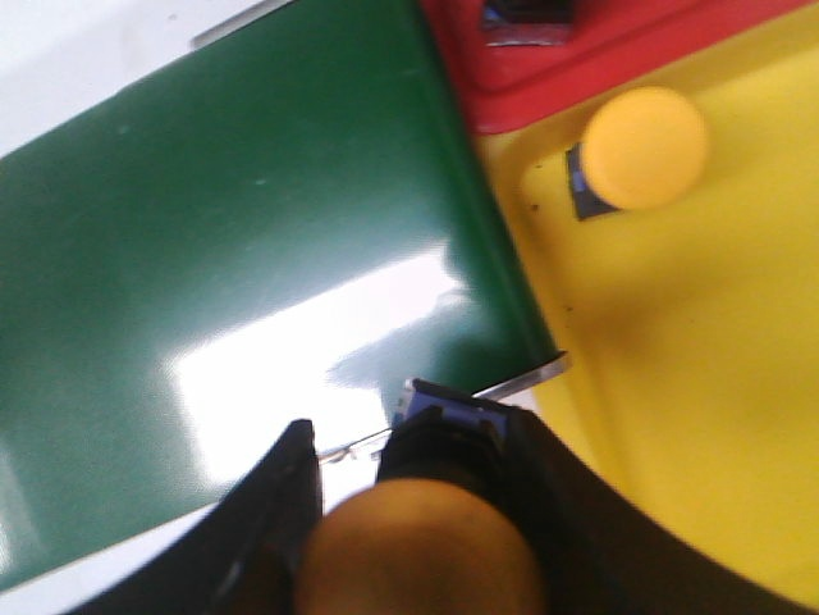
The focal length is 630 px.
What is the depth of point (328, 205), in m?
0.208
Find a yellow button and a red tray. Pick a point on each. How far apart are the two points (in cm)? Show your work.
Yellow button: at (644, 153), depth ~ 19.1 cm
Red tray: at (509, 86), depth ~ 25.8 cm
Difference in the image plane ~ 5.2 cm
Depth difference = 25.8 - 19.1 = 6.7 cm
Straight-line distance = sqrt(difference in the image plane**2 + depth difference**2) = sqrt(5.2**2 + 6.7**2) = 8.5 cm
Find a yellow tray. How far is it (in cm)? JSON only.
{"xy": [681, 306], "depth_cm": 26.1}
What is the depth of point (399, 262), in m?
0.205
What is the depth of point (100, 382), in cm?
22.3
